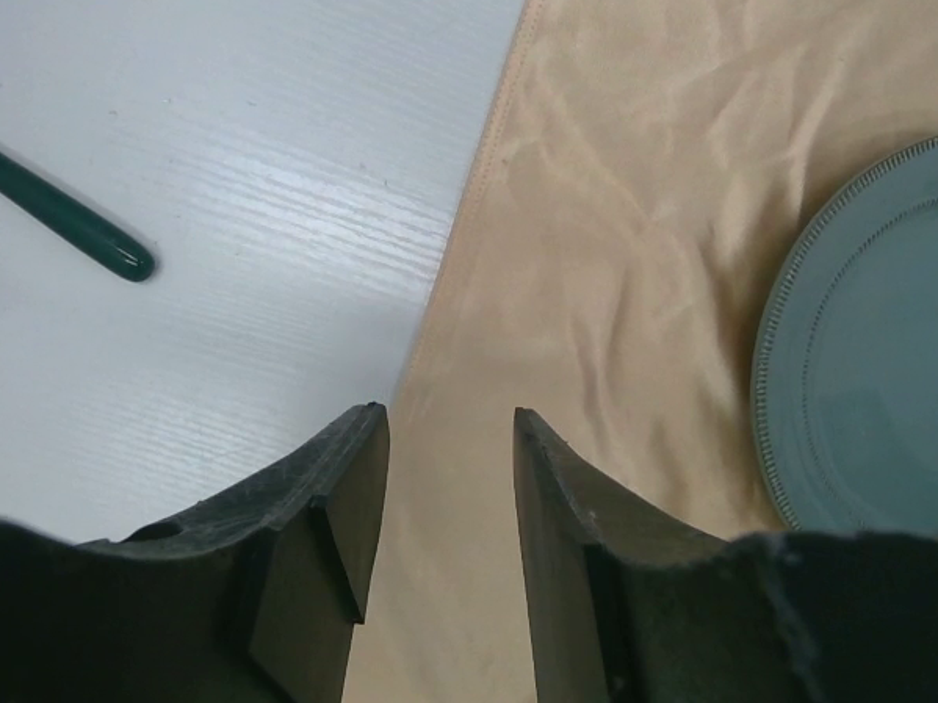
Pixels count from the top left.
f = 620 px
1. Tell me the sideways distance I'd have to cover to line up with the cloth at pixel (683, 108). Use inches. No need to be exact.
The left-right offset of the cloth at pixel (683, 108) with respect to the end effector is 4 in to the right.
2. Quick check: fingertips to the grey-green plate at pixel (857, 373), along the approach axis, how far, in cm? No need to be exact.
The axial distance from the jaws to the grey-green plate at pixel (857, 373) is 9 cm.
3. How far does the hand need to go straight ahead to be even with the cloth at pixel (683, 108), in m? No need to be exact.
Ignoring sideways offset, the cloth at pixel (683, 108) is ahead of the fingertips along the gripper's pointing direction by 0.17 m.
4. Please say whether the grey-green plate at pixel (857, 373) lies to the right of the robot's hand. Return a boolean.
true
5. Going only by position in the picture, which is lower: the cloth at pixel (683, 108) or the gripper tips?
The gripper tips are lower in the picture.
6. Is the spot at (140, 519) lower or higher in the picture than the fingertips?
In the picture, the spot at (140, 519) appears lower than the fingertips.
